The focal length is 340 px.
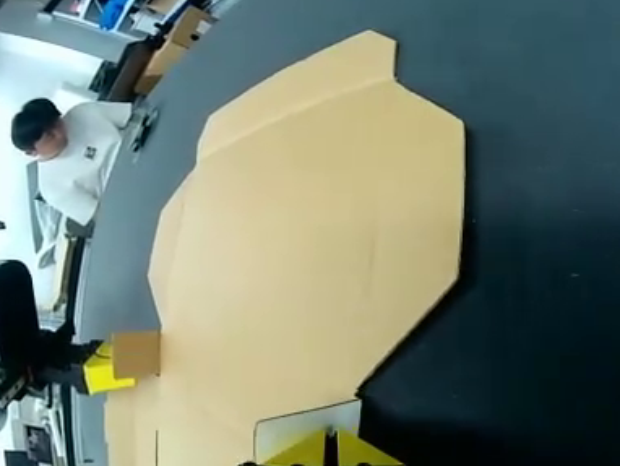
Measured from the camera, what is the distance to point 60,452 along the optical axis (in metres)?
0.911

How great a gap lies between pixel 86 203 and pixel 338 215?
4.887 ft

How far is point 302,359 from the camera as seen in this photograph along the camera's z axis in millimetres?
138

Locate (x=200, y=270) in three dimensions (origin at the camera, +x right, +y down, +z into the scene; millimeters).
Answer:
(-74, 23, 222)

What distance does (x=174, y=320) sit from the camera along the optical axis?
9.26 inches

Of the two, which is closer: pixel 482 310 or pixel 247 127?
pixel 482 310

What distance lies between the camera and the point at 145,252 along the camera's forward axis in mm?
329

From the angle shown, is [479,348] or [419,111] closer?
[479,348]

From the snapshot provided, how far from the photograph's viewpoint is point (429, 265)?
0.357 feet

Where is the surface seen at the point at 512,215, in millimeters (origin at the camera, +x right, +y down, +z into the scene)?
(64, -8, 97)

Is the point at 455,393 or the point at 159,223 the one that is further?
the point at 159,223

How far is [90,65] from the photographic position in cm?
252.3

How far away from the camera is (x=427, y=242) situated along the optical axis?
11.2 cm

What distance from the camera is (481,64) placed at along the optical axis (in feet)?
0.394

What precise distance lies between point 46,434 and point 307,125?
10.206 feet

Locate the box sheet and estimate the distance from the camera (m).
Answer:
[301,242], 0.159 m

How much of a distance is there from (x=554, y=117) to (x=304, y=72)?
0.153m

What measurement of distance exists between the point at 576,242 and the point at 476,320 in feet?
0.135
